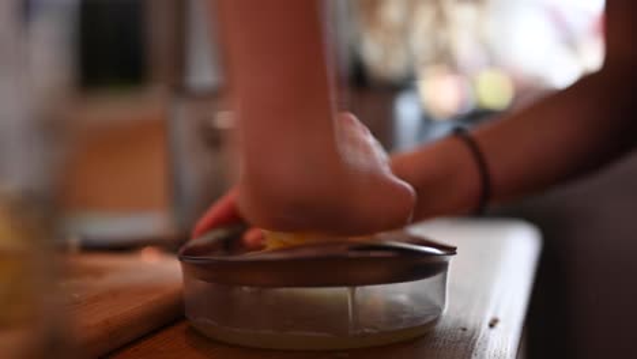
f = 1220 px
Query: Find the distance between the black beaded bracelet and the camera. Use cm. Leave out the unit.
Result: 84.0
Query: What is the true length of the black beaded bracelet, not its size in pixels (cm)? Leave out the unit.
Result: 6.0
